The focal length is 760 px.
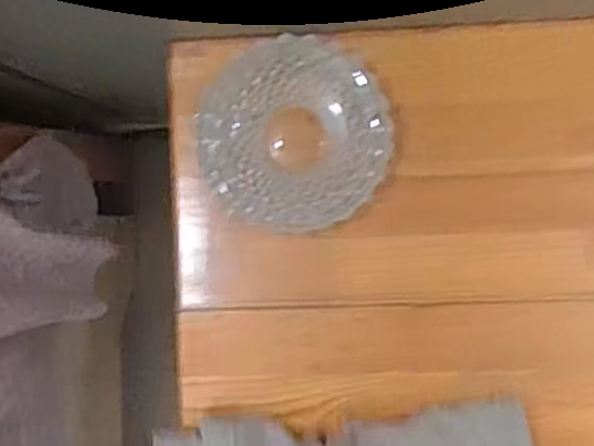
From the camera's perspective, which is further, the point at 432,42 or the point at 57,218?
the point at 57,218

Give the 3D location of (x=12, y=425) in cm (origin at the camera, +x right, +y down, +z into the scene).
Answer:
(-25.3, 18.1, 68.8)

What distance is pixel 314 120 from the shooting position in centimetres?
51.6

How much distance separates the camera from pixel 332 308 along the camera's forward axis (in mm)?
510

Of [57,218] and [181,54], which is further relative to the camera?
[57,218]

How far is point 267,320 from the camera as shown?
514mm

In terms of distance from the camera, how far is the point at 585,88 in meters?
0.504

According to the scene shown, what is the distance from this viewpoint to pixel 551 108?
1.682 ft

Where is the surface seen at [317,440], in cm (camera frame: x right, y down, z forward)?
(1.4, 14.5, 51.0)

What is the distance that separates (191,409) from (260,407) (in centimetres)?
4.7

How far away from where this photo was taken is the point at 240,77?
0.510m

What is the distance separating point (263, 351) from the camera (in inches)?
20.27

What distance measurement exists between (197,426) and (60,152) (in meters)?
0.376

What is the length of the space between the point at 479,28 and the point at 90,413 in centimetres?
69.2

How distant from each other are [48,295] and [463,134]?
40.6cm

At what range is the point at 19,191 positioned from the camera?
69.2cm

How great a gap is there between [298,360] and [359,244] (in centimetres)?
8.9

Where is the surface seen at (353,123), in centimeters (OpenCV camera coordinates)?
(3.7, -6.5, 50.2)

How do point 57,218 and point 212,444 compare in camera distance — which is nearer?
point 212,444

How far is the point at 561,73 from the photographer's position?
50.6cm
